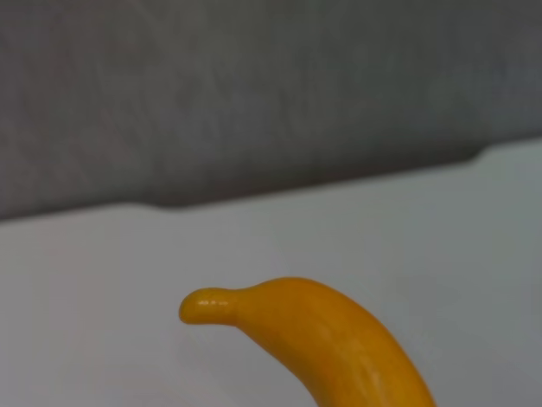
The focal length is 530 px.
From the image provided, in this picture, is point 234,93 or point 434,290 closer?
point 434,290

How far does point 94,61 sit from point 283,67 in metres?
0.16

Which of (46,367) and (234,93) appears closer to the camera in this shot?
(46,367)

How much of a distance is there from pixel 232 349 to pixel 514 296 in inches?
7.87

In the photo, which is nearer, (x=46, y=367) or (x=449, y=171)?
(x=46, y=367)

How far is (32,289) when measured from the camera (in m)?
0.38

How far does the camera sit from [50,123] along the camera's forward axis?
1.475 feet

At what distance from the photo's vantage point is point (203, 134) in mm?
490

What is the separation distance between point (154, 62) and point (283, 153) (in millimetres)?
153

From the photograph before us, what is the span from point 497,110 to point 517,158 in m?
0.07

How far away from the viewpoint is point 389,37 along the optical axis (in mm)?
474

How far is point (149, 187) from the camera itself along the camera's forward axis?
509 millimetres

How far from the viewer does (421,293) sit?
37.4 cm

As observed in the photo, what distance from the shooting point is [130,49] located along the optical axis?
1.404ft

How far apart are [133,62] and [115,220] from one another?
0.13m

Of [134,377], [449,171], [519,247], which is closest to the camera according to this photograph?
[134,377]

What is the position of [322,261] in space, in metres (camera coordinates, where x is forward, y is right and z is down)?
(0.402, 0.039, 0.044)

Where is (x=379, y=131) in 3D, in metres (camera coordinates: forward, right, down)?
(0.535, 0.110, -0.073)

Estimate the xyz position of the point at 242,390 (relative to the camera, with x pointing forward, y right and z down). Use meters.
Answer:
(0.312, -0.017, 0.110)

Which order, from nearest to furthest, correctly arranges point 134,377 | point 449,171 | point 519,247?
1. point 134,377
2. point 519,247
3. point 449,171

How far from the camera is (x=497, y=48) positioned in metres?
0.51

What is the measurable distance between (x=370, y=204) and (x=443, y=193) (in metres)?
0.07

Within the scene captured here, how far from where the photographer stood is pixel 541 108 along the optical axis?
0.58 meters
